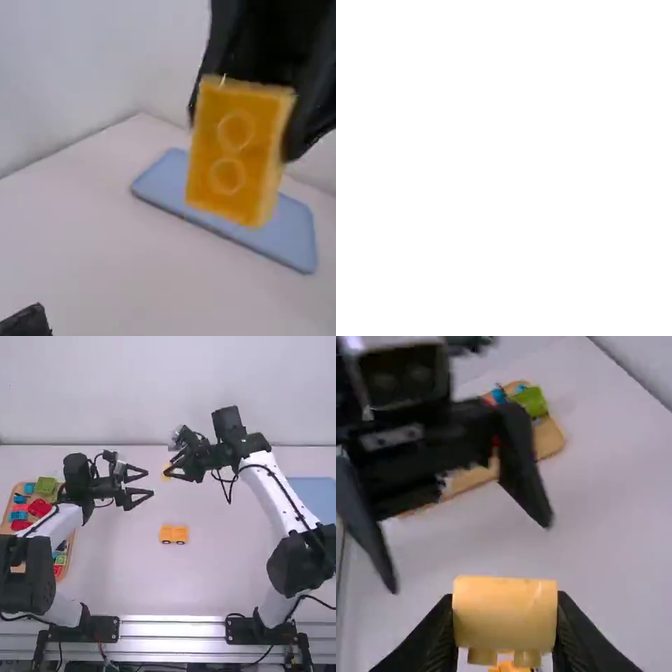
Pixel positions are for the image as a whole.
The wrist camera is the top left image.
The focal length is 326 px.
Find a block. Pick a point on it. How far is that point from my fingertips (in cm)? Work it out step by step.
Where the fingertips would meet: pixel (207, 320), depth ≈ 9.5 cm
Block: pixel (220, 109), depth ≈ 10.8 cm
Ahead = object depth - fingertip depth = 10.8 - 9.5 = 1.3 cm
Right of the fingertips ≈ 0.4 cm
Down from the fingertips ≈ -6.5 cm
Total distance = √(ahead² + right² + down²) = √(1.3² + 0.4² + (-6.5)²) = 6.6 cm
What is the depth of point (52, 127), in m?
0.610
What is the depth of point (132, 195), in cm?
60.0
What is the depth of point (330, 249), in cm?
69.6
